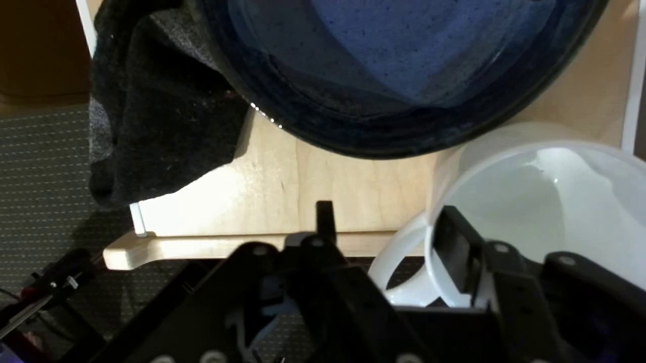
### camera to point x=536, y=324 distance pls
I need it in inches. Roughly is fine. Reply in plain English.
From the lens, point x=536, y=324 is about 3 in away.

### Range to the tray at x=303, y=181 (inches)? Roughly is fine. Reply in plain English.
In this image, the depth of the tray at x=303, y=181 is roughly 11 in.

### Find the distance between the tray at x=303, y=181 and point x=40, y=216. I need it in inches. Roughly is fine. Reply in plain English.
distance from the tray at x=303, y=181 to point x=40, y=216 is roughly 53 in

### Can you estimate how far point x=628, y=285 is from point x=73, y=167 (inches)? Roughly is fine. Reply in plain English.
Going straight from point x=73, y=167 to point x=628, y=285 covers 54 in.

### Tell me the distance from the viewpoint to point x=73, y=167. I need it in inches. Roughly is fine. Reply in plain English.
Along the camera's viewing axis, point x=73, y=167 is 46 in out.

